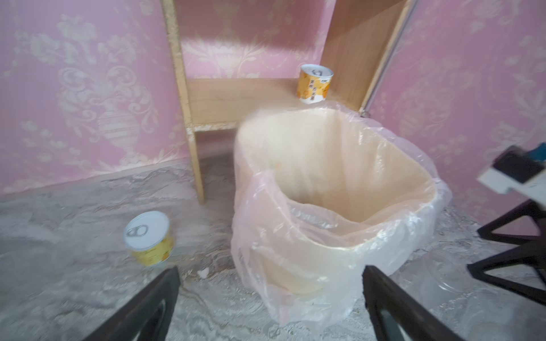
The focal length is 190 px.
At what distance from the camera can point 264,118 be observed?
0.917 ft

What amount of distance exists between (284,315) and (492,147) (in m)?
0.73

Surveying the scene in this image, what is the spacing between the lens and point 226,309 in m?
0.34

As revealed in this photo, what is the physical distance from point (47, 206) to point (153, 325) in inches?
22.08

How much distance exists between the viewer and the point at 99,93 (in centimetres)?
41.4

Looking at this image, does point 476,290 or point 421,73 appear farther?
point 421,73

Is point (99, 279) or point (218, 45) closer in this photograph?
point (99, 279)

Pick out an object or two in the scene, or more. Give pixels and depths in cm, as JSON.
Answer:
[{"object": "bin", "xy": [324, 245], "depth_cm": 15.2}]

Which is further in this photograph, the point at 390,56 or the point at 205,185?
the point at 390,56

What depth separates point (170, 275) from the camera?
0.09 m

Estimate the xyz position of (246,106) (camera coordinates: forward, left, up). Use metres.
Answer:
(0.405, 0.051, 0.121)

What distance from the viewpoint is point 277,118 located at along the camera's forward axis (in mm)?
295

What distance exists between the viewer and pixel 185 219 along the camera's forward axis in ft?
1.45

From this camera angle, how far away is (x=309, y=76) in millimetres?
416

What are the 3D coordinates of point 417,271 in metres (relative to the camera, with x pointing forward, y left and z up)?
(0.427, -0.326, -0.218)

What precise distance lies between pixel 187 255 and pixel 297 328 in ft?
0.79

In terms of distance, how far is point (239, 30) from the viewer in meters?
0.46

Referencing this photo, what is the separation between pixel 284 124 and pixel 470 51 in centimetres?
64.5
